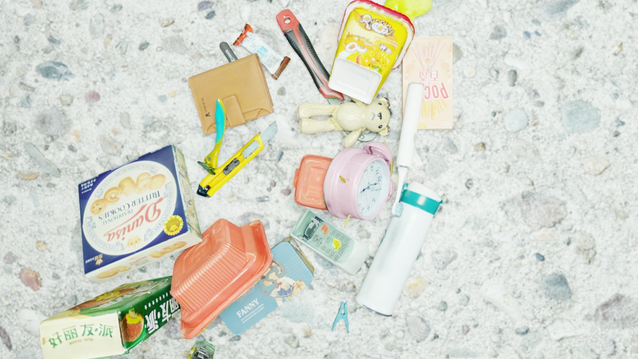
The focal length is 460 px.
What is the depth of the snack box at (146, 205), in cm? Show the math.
Edge pixels: (82, 235), (192, 193)
Physical size parallel to the image plane ≈ 19.4 cm
Size in pixels = √((192 - 82)² + (235 - 193)²) = 118 px
Distance = focal length × physical size / size in pixels = 460 × 19.4 / 118 = 75.6 cm
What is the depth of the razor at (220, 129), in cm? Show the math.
Edge pixels: (223, 102), (205, 169)
Physical size parallel to the image plane ≈ 11.6 cm
Size in pixels = √((223 - 205)² + (169 - 102)²) = 69 px
Distance = focal length × physical size / size in pixels = 460 × 11.6 / 69 = 77.3 cm
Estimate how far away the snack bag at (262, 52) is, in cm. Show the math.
Edge pixels: (240, 34), (283, 70)
Physical size parallel to the image plane ≈ 9.7 cm
Size in pixels = √((283 - 240)² + (70 - 34)²) = 56 px
Distance = focal length × physical size / size in pixels = 460 × 9.7 / 56 = 79.7 cm
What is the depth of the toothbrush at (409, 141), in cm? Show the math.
Edge pixels: (416, 82), (394, 216)
Physical size parallel to the image plane ≈ 22.2 cm
Size in pixels = √((416 - 394)² + (216 - 82)²) = 136 px
Distance = focal length × physical size / size in pixels = 460 × 22.2 / 136 = 75.1 cm
